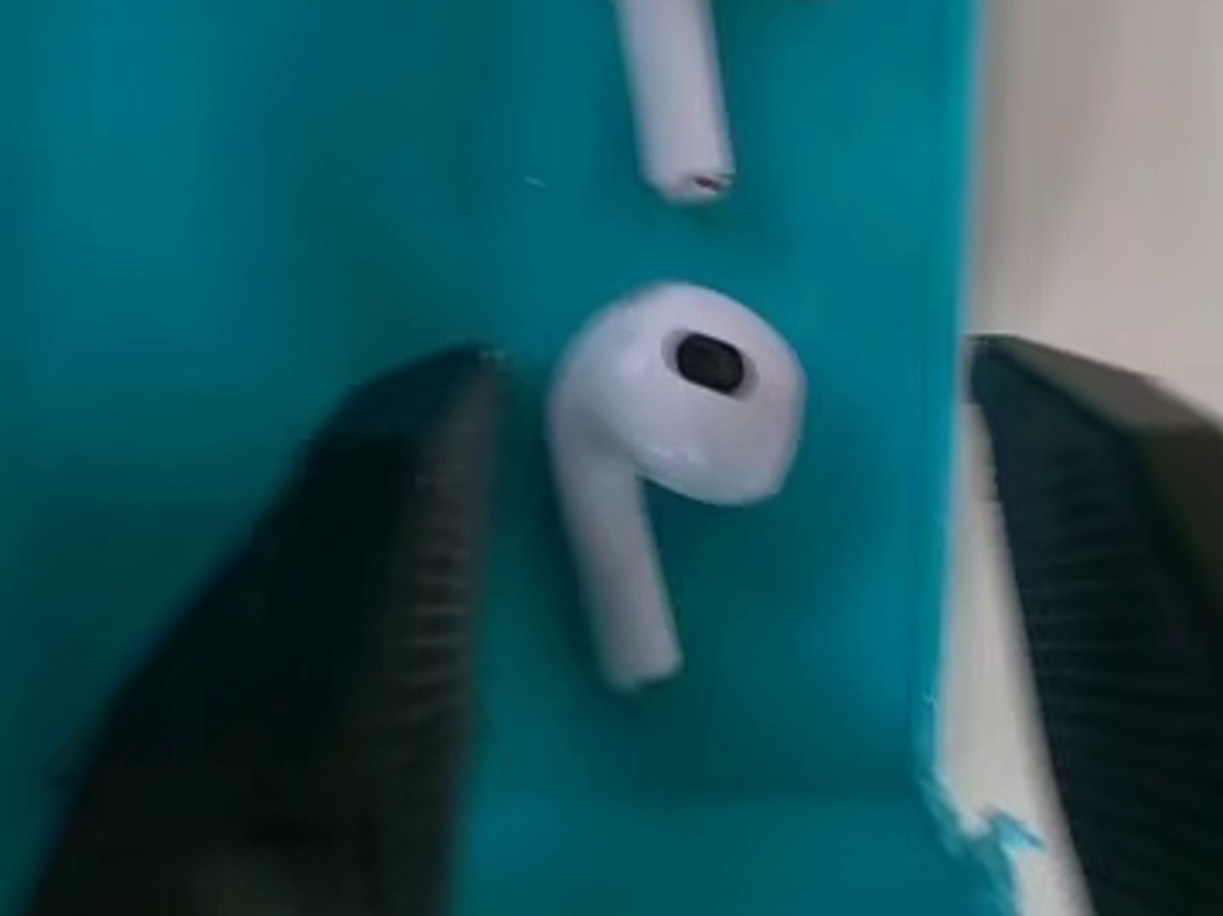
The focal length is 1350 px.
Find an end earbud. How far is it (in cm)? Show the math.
Position in the image: (659, 413)
Edge pixels: (583, 575), (739, 304)
Apparent size = sqrt((739 - 583)^2 + (575 - 304)^2) = 313 px
True size: about 2.5 cm
Distance from the camera = focal length * true size / apparent size = 1350 * 2.5 / 313 = 10.8 cm
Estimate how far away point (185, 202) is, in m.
0.10
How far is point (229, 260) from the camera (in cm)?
10.3
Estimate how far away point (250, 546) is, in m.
0.07
